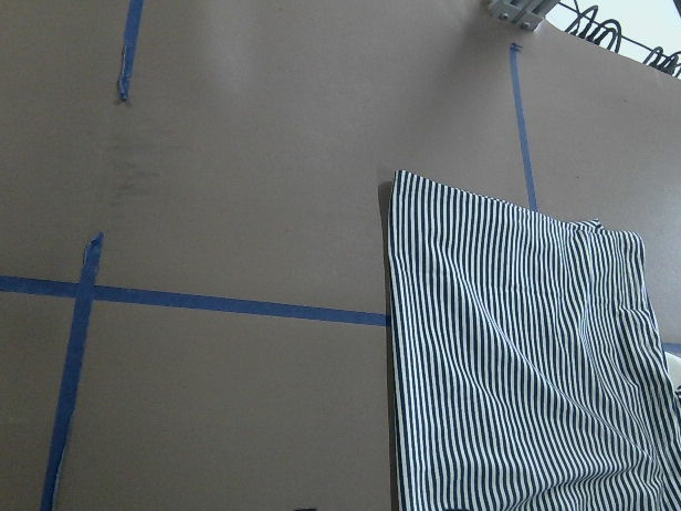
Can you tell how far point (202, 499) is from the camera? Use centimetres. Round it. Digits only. 32
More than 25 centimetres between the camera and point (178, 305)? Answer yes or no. Yes
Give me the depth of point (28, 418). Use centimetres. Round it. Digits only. 30
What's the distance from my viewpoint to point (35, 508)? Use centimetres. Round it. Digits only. 29
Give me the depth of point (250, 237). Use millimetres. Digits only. 395
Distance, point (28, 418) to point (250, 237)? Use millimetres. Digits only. 184
